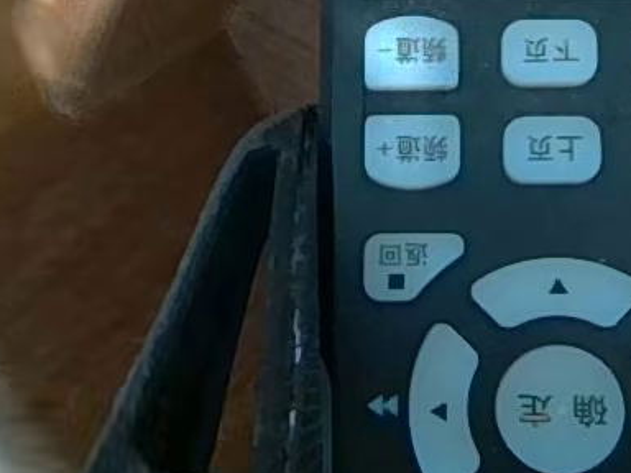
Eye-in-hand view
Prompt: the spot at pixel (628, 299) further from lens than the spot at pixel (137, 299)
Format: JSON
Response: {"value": false}

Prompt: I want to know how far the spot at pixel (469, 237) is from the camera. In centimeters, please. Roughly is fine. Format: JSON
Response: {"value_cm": 9}

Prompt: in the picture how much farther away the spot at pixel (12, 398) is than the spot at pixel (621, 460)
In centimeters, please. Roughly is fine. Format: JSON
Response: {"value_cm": 7}

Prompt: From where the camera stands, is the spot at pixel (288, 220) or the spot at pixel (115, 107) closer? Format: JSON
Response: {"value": "spot at pixel (288, 220)"}

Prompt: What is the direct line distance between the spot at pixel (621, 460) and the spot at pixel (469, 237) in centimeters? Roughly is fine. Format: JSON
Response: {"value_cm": 2}

